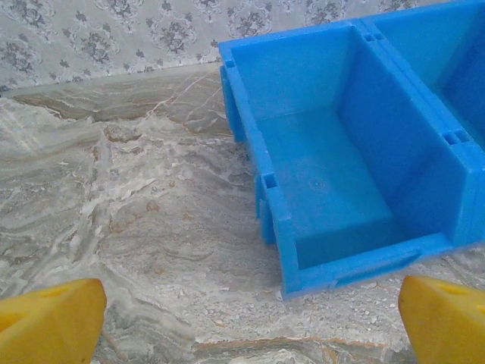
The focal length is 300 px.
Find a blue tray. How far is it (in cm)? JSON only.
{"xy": [356, 114], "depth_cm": 34.3}
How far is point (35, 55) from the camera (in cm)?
43.3
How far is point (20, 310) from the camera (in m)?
0.07
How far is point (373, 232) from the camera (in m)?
0.30
